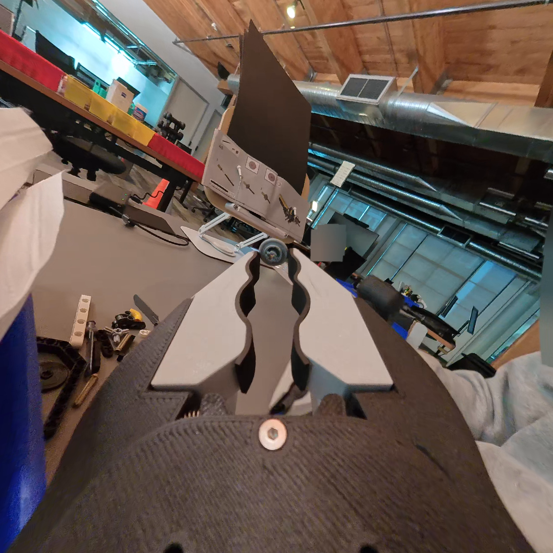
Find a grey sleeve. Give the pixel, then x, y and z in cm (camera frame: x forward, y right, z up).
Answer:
(493, 434), at (32.7, 30.6, -22.2)

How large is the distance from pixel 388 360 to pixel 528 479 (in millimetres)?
312

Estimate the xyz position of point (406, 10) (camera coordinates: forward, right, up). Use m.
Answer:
(2.196, 1.231, 2.514)

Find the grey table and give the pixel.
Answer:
(119,263)

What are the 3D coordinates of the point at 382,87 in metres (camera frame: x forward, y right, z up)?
(2.789, 1.276, 2.276)

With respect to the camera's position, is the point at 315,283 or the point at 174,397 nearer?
the point at 174,397

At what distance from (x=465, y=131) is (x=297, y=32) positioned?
324.9 cm

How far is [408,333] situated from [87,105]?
6.242 ft

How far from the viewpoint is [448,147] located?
3669 mm

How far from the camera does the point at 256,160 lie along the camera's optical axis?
565 millimetres

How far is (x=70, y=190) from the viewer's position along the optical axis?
45.3cm

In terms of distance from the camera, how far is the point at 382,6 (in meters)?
2.674

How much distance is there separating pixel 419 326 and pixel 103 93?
4.598 metres

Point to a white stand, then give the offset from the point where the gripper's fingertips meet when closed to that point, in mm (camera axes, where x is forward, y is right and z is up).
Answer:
(215,242), offset (537, -181, 86)

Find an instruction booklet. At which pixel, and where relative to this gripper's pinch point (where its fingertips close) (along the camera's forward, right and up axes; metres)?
[254,182], offset (0.411, -0.054, 0.213)

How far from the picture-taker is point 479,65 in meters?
2.621

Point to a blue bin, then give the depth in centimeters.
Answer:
(18, 419), 6.2 centimeters

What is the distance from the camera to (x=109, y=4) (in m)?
4.721

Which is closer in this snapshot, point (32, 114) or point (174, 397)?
point (174, 397)

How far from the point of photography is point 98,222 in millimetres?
404

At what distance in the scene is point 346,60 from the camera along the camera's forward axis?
11.216 ft

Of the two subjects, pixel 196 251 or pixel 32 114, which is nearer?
pixel 196 251
